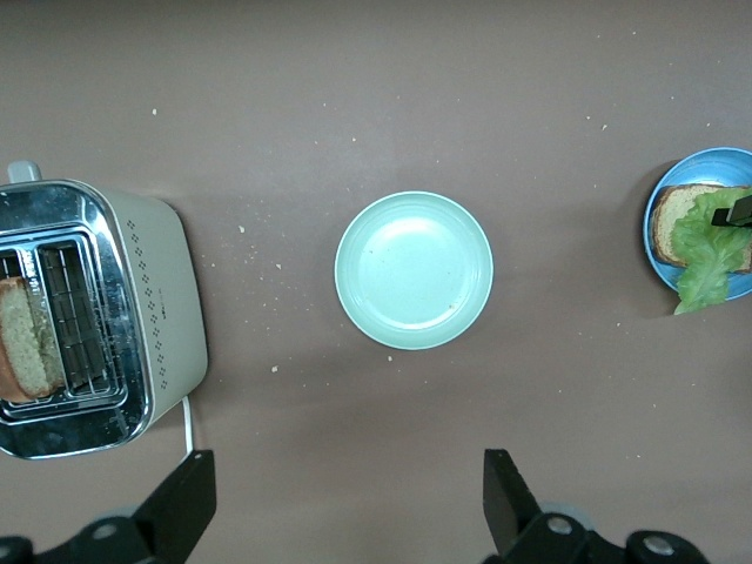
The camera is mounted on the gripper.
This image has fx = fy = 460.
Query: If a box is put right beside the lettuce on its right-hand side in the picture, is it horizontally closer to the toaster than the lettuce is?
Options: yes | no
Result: no
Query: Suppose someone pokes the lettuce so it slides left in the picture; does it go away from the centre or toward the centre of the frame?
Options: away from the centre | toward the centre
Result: toward the centre
